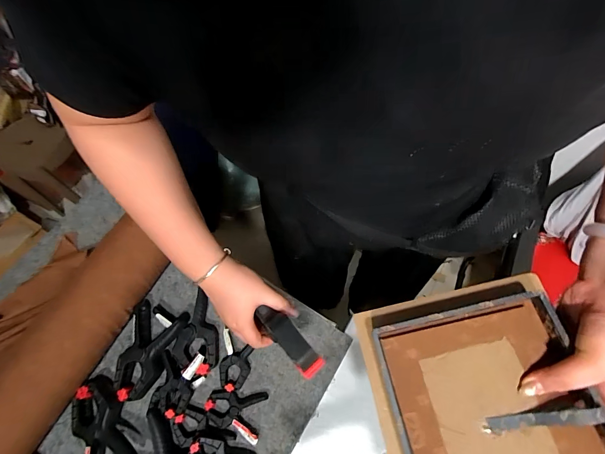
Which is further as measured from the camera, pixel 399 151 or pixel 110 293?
pixel 110 293

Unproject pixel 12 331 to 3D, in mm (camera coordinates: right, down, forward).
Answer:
(-592, 214, 652)

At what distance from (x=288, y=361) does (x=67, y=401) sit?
1.330ft

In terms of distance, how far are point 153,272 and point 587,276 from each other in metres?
0.669

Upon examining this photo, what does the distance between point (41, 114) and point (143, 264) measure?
104.8cm

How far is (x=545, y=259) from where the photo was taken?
1.006 metres

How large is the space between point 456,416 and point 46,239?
2.903 ft

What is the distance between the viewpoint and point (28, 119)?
4.294 ft

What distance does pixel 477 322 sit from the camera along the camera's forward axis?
0.330 metres

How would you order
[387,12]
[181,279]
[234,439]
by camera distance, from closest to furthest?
[387,12], [234,439], [181,279]

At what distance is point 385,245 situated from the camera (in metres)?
0.448

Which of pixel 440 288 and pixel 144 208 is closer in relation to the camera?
pixel 144 208

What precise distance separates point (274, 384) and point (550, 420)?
0.440 m

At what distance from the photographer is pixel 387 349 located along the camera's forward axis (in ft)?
1.114

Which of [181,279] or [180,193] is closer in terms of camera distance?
[180,193]

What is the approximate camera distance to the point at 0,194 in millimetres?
1322

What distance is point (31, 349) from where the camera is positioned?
52.4 centimetres

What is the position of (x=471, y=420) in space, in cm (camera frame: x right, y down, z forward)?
(16.0, 18.3, 30.2)

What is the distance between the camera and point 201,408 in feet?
1.939

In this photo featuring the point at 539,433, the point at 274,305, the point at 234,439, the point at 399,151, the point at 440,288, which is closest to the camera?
the point at 399,151

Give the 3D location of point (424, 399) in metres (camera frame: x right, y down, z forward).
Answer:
(0.122, 0.171, 0.317)

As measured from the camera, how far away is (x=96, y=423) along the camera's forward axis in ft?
1.792

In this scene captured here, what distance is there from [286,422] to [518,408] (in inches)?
16.16
